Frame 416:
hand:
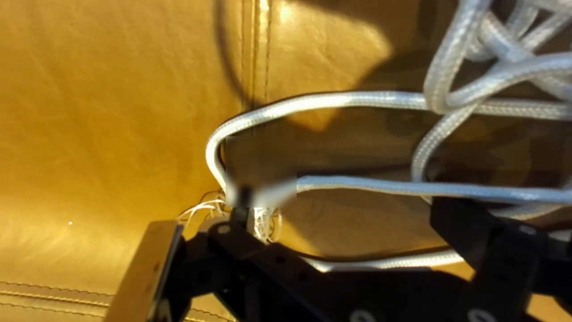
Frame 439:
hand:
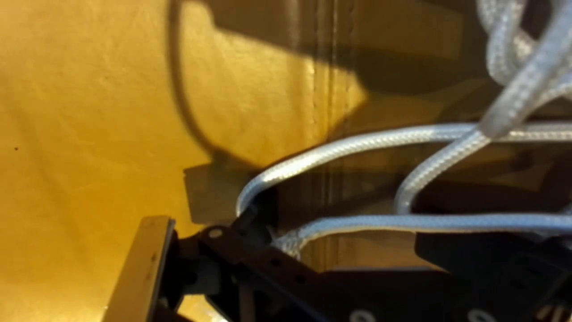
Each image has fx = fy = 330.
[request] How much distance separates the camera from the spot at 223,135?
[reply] 0.131 metres.
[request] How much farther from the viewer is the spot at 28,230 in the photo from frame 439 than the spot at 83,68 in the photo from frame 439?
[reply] My estimate is 0.038 metres.
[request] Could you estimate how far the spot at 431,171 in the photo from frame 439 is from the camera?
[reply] Its depth is about 0.129 metres.
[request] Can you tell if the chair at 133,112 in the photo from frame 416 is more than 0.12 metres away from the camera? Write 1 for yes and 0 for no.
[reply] 1
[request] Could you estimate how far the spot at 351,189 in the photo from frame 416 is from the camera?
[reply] That's 0.173 metres.
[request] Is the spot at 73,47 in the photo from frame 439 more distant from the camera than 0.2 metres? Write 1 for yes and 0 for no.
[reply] 0
